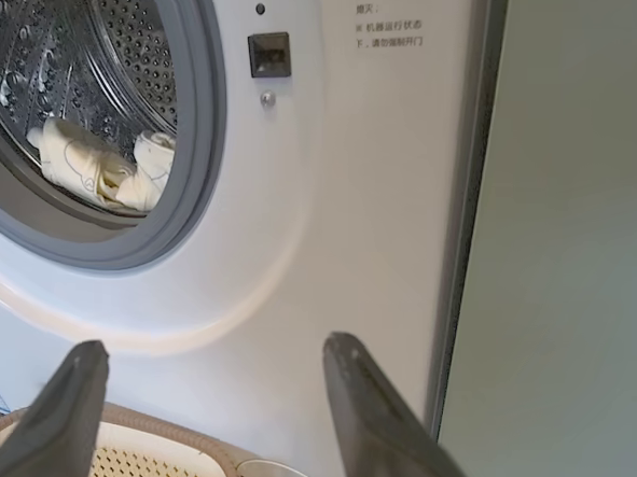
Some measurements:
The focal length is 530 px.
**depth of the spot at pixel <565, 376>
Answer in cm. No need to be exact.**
31

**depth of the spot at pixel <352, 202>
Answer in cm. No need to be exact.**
29

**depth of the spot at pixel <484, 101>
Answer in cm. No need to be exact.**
25

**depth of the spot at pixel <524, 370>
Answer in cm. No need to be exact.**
32

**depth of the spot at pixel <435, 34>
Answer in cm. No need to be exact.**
24

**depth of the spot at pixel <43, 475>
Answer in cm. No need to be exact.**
7

